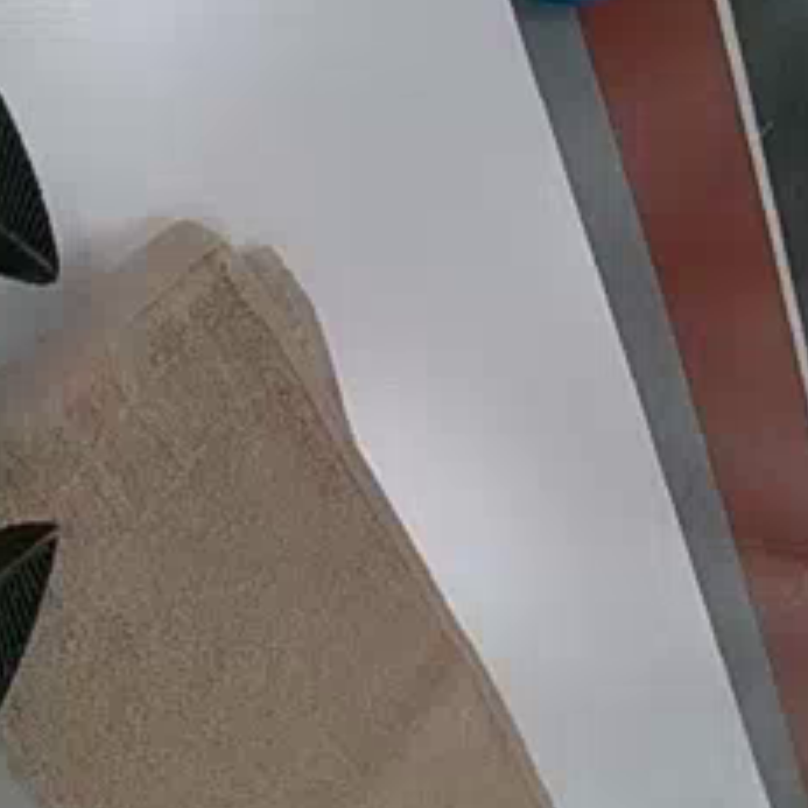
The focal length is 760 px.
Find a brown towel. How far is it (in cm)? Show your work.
Position in the image: (253, 687)
Opposite edges: (12, 764), (387, 507)
Apparent size = sqrt((387 - 12)^2 + (764 - 507)^2) = 455 px
Physical size: about 16.5 cm
Distance from the camera = focal length * physical size / apparent size = 760 * 16.5 / 455 = 27.6 cm
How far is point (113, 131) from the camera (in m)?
0.25
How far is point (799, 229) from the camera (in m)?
2.85
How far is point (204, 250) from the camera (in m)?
0.26
